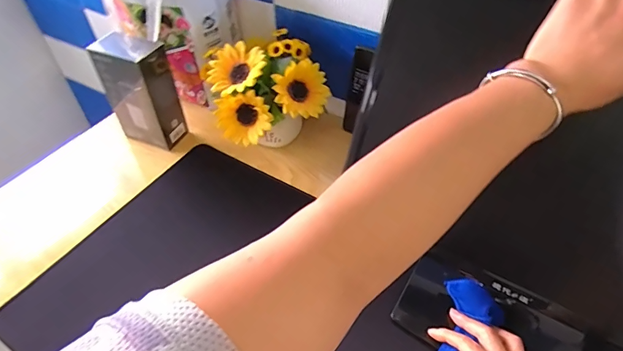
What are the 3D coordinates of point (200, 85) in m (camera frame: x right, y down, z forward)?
(-0.206, -0.168, 0.757)

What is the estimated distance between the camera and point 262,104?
0.623m

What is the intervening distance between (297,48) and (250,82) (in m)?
0.119

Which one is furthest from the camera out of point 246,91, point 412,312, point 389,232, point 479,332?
point 246,91

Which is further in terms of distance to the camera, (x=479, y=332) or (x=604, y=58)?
(x=479, y=332)

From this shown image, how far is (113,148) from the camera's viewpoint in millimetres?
824

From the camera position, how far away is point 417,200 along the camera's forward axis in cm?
24.2

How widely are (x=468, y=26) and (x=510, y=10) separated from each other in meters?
0.058

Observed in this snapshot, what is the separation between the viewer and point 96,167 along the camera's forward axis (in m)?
0.822

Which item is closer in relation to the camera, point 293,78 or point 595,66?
point 595,66

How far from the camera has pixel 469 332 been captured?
475 mm

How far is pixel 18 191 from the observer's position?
0.693m

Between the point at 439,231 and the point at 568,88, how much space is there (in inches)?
5.92

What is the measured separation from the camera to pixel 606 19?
293mm

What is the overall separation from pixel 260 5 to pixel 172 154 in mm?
329

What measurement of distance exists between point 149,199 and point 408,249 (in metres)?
0.519

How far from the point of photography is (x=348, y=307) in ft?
0.770

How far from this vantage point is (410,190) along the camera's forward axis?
23.7 cm

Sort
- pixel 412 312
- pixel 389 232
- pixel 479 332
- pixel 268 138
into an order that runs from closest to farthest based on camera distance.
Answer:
pixel 389 232 < pixel 479 332 < pixel 412 312 < pixel 268 138

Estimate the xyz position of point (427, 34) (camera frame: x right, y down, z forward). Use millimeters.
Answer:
(153, -185, 533)

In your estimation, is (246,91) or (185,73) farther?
(185,73)

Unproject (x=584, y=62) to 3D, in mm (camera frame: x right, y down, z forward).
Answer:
(201, -83, 298)

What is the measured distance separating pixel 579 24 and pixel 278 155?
0.538m
